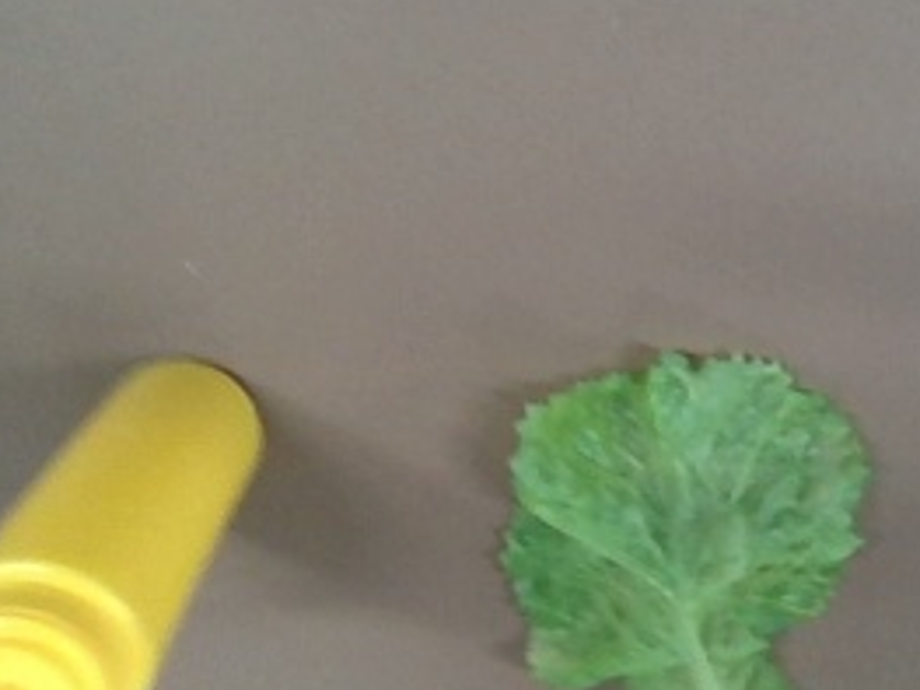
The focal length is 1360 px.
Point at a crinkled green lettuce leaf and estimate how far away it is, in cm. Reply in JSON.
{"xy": [687, 544], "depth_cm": 41.0}
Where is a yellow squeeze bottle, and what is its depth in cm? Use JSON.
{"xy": [99, 569], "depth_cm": 28.7}
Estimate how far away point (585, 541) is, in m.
0.402
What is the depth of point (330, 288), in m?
0.402
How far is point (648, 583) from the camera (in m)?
0.414
